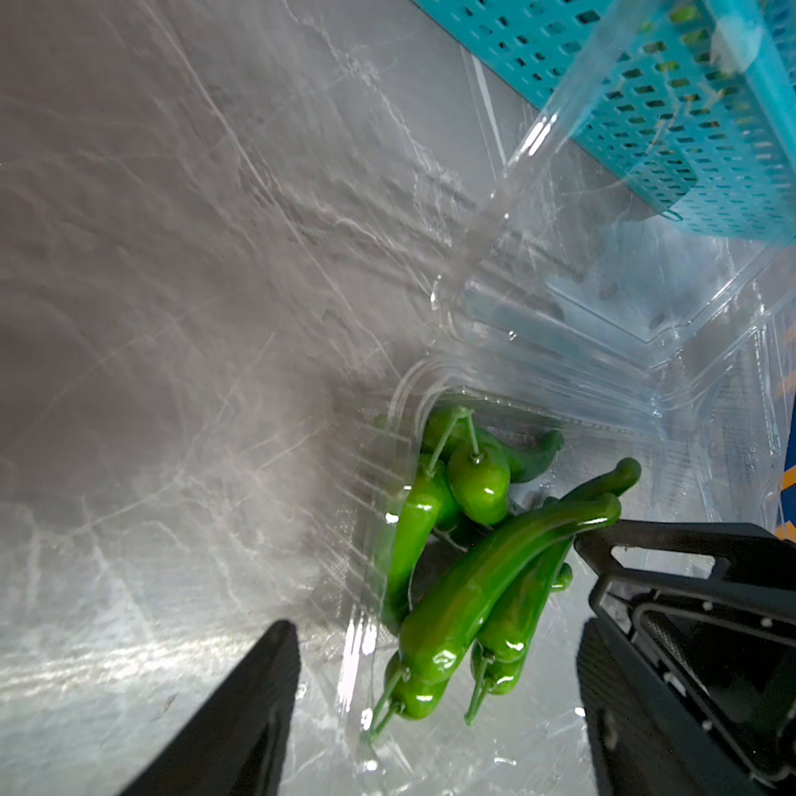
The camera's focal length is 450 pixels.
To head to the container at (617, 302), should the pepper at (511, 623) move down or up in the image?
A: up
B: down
A
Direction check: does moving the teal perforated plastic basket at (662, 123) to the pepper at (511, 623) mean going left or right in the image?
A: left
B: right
A
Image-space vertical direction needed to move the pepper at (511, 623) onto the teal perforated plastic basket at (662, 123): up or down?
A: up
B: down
A
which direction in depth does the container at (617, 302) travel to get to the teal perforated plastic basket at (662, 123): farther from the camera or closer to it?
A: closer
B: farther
A
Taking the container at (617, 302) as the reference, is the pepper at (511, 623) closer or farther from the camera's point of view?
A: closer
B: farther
A
